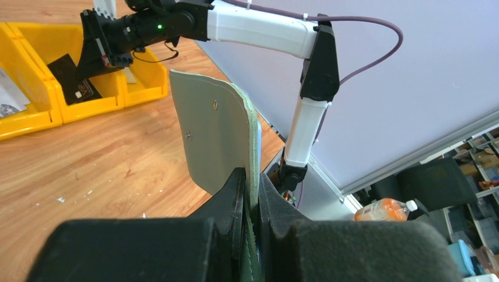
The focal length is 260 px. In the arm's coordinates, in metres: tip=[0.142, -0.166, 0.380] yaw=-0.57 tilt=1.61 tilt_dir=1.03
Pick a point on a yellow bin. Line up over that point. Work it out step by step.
Yellow bin: pixel (37, 118)
Spot straight below the gripper: below the picture
Offset right in the picture ≈ -0.197 m
Offset up in the picture ≈ 0.207 m
Picture right, in the arm's axes = (cos(yaw), sin(yaw)) = (cos(-0.57), sin(-0.57)) = (0.842, -0.540)
Picture up, in the arm's axes = (-sin(yaw), cos(yaw)) = (0.540, 0.842)
Move = offset right · picture right + offset up · picture up = -0.197 · (0.842, -0.540) + 0.207 · (0.540, 0.842) = (-0.054, 0.281) m
New position = tip + move = (0.142, -0.166) + (-0.054, 0.281) = (0.088, 0.115) m
Distance to move = √((-0.054)² + 0.281²) = 0.286 m
Lined up to begin with (within 0.02 m)? 0.286 ≥ 0.02, so no
